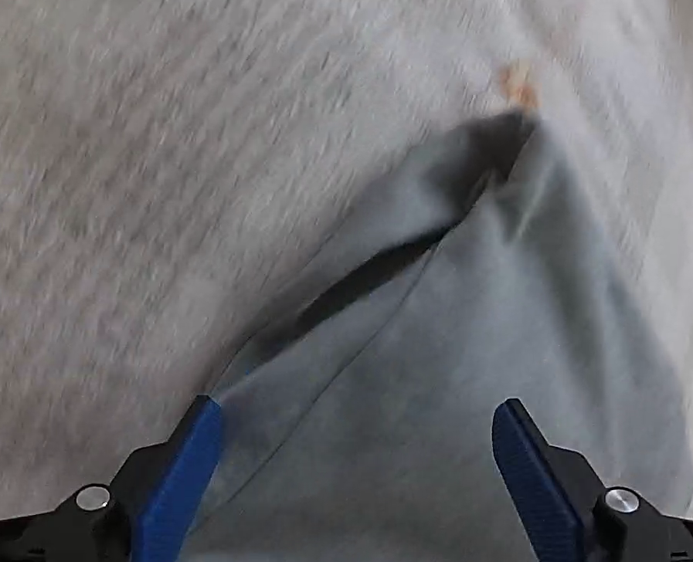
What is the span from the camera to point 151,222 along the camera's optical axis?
0.14 meters

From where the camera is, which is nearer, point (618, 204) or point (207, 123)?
point (207, 123)

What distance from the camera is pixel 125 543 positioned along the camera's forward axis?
65mm

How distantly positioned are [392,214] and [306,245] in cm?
3.1

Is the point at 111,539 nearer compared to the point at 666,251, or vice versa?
the point at 111,539

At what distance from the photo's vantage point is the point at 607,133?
26.3 centimetres

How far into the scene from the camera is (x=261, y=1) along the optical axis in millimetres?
145

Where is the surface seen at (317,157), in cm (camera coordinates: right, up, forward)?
(-1.0, 4.2, 16.0)

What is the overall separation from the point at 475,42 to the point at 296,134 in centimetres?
10.5

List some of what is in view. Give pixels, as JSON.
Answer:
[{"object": "grey-blue garment", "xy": [434, 404]}]

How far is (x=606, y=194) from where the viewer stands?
0.26m

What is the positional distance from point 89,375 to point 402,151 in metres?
0.14

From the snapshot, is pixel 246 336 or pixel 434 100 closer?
pixel 246 336

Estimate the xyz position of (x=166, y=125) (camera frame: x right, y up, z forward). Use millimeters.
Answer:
(-56, 48, 134)

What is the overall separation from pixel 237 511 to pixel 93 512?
80 mm

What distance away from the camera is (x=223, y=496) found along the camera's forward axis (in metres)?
0.14

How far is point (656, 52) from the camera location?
311mm

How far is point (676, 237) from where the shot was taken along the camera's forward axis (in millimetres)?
337
